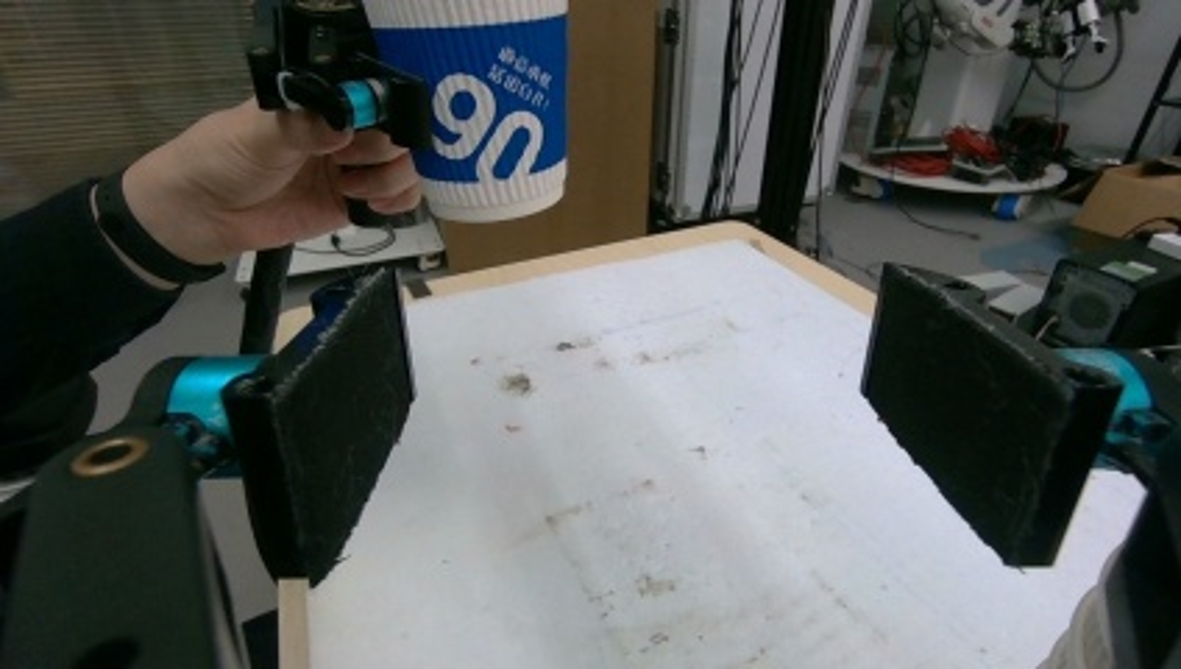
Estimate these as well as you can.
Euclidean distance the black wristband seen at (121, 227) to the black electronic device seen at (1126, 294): 1715 millimeters
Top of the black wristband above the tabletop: 206 millimeters
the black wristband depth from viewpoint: 289 millimeters
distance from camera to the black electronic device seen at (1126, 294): 1299 millimeters
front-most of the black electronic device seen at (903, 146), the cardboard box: the cardboard box
